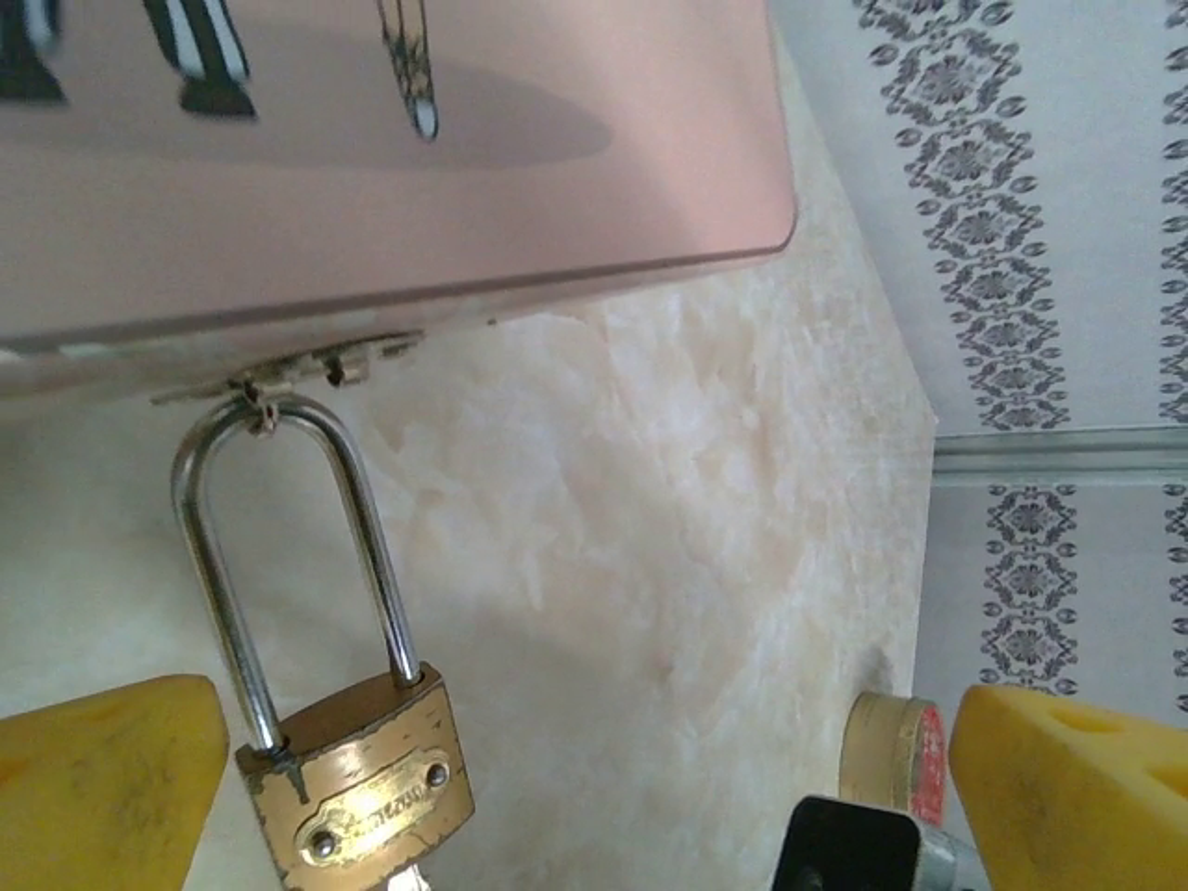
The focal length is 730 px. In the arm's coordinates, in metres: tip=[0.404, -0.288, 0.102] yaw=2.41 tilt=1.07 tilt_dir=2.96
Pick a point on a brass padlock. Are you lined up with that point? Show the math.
Brass padlock: pixel (362, 795)
Going straight down, the gripper lands at: (425, 676)
Error right in the image ≈ -0.011 m
Error up in the image ≈ -0.014 m
Image right, in the arm's axes = (cos(yaw), sin(yaw)) = (cos(2.41), sin(2.41)) = (-0.744, 0.668)
Image up, in the arm's axes = (-sin(yaw), cos(yaw)) = (-0.668, -0.744)
Move = error right * image right + error up * image up = -0.011 * (-0.744, 0.668) + (-0.014) * (-0.668, -0.744) = (0.018, 0.003) m
Goal = tip + move = (0.404, -0.288) + (0.018, 0.003) = (0.422, -0.285) m
Length of the move = sqrt(0.018^2 + 0.003^2) = 0.018 m
Lined up (within 0.02 m)? 0.018 < 0.02, so yes
